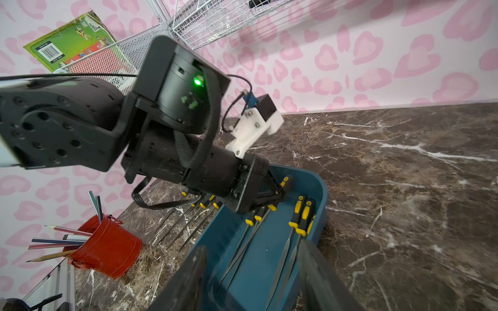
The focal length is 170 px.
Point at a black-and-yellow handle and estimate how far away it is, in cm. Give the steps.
Pixel: (301, 199)
Endpoints: (292, 227), (304, 194)
Size in pixels = sqrt((304 - 292)^2 + (227 - 194)^2) = 35 px
True size ≈ 6.0 cm
Depth = focal length * true size / size in pixels = 170 * 6.0 / 35 = 29.1 cm
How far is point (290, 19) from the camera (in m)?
0.447
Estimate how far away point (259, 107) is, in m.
0.230
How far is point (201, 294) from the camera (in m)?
0.090
